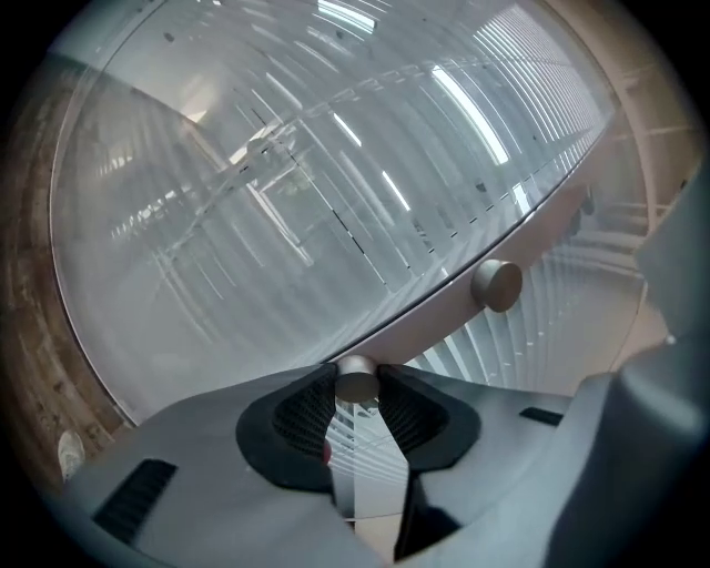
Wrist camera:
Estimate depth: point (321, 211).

109 millimeters.

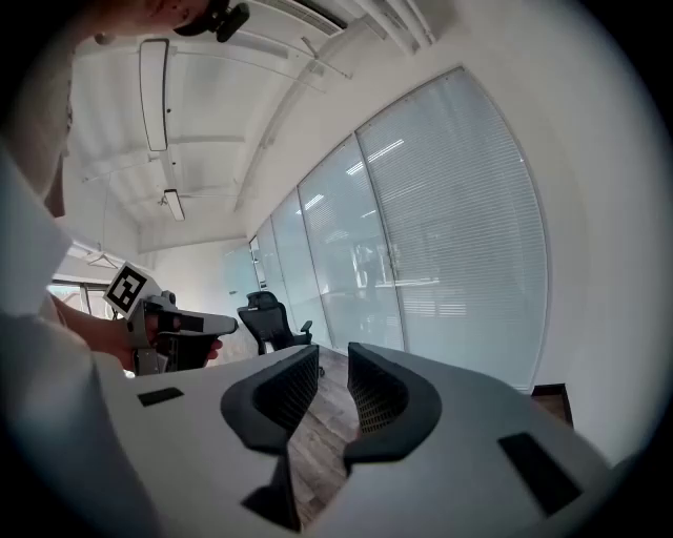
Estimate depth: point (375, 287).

1478 millimeters.

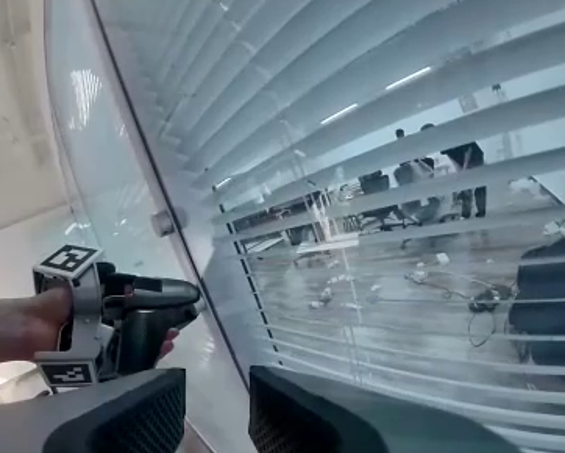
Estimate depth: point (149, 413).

60 millimeters.

